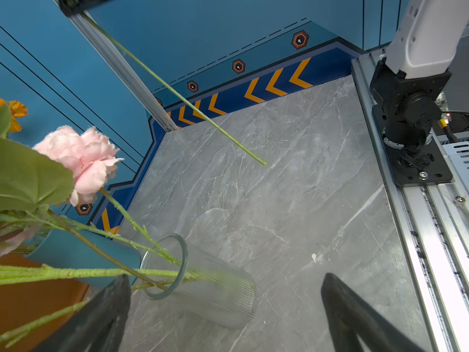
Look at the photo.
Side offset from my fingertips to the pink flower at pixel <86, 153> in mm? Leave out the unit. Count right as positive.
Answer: -120
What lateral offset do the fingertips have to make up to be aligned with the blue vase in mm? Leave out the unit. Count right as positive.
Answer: -309
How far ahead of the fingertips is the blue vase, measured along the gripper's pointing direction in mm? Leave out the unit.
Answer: 212
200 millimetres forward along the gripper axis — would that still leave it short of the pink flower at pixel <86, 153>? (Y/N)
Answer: N.
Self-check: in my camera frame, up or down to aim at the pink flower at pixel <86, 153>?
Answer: up
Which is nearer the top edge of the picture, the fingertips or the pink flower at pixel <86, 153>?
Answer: The pink flower at pixel <86, 153>.
